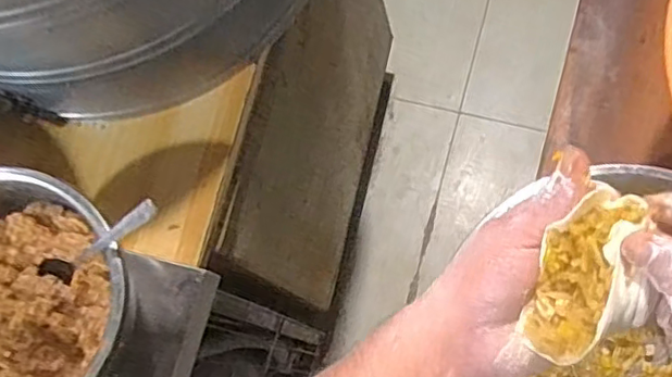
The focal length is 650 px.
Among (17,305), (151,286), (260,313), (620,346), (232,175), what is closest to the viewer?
(620,346)

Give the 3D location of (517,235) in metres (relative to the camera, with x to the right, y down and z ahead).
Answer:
(0.099, 0.025, 0.341)

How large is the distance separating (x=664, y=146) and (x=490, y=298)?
13.38 inches

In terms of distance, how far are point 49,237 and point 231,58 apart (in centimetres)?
29.3

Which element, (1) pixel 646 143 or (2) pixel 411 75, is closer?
(1) pixel 646 143

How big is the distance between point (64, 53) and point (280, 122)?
0.278m

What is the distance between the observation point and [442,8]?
1.644 metres

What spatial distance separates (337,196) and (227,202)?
1.522 ft

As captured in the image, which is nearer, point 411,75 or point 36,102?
point 36,102

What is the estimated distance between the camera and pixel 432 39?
1631mm

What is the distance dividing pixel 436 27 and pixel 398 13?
100 millimetres

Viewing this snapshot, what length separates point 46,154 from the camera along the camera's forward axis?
2.913ft

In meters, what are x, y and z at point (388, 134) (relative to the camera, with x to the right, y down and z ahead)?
(0.131, -0.127, 1.559)

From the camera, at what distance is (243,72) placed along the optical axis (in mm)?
809

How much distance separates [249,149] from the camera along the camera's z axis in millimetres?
835

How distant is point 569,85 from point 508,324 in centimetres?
34.8

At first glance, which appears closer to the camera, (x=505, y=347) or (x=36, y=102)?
(x=505, y=347)

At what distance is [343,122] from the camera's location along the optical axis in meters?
1.209

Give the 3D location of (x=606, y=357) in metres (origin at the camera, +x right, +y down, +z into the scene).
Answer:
(0.228, 0.143, 0.508)

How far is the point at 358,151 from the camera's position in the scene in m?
1.340

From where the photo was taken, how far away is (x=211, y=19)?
0.743 m

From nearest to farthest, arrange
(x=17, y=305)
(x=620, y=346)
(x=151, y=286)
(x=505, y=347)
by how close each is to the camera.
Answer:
(x=505, y=347) → (x=620, y=346) → (x=17, y=305) → (x=151, y=286)

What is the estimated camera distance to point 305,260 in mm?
1134
